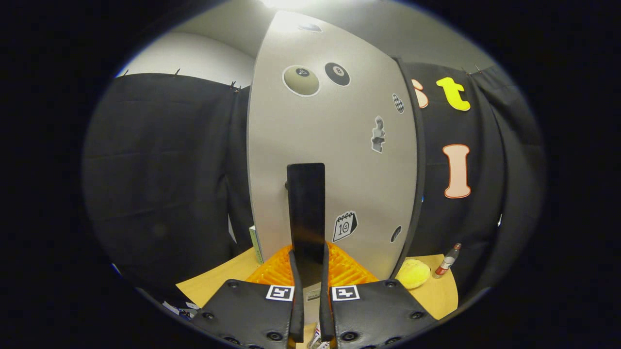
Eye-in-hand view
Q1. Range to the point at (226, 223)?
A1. Around 106.4 centimeters

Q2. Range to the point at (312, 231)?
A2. Around 12.0 centimeters

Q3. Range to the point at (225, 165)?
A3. Around 107.8 centimeters

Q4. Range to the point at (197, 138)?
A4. Around 86.6 centimeters

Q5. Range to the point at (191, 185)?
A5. Around 84.8 centimeters

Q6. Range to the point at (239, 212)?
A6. Around 109.7 centimeters

